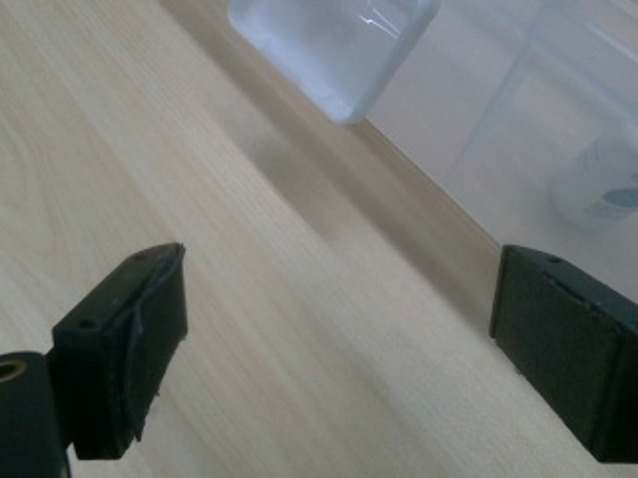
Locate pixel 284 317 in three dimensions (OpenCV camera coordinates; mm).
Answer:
(-14, 32, 174)

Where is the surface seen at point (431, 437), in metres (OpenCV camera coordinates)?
(0.041, 0.073, 0.160)

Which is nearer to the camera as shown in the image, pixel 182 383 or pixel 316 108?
pixel 182 383

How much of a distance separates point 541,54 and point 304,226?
153mm

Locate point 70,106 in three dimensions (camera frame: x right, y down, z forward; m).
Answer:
(-0.123, -0.066, 0.207)

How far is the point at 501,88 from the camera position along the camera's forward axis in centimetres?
21.7

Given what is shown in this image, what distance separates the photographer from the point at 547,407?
0.165 metres

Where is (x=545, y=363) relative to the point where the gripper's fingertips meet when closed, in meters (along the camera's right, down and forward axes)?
(0.040, 0.017, -0.028)

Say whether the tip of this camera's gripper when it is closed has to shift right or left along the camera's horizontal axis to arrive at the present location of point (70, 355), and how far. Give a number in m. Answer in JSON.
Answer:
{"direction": "left", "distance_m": 0.041}

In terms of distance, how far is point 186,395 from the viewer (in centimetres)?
16.2

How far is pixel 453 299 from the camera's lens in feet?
0.587

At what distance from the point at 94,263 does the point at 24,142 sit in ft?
0.248

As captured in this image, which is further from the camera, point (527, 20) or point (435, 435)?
point (527, 20)

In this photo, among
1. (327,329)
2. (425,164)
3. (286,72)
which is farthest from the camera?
(425,164)

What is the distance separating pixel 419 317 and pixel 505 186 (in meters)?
0.073

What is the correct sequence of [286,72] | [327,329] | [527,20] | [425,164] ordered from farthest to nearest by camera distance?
[527,20], [425,164], [327,329], [286,72]

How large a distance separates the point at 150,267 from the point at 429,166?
0.149 m

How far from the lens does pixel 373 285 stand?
0.180m

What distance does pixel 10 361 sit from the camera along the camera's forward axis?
6.3 cm

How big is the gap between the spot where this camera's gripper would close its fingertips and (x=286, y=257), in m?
0.072

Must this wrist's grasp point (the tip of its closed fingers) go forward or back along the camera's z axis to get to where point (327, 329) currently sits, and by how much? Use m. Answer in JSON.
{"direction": "forward", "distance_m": 0.060}

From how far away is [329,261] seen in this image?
7.19 inches

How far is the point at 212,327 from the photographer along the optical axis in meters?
0.172

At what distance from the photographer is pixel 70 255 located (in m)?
0.180

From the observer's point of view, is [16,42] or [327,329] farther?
[16,42]

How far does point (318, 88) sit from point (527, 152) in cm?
11.2

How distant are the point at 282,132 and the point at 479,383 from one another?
137 mm
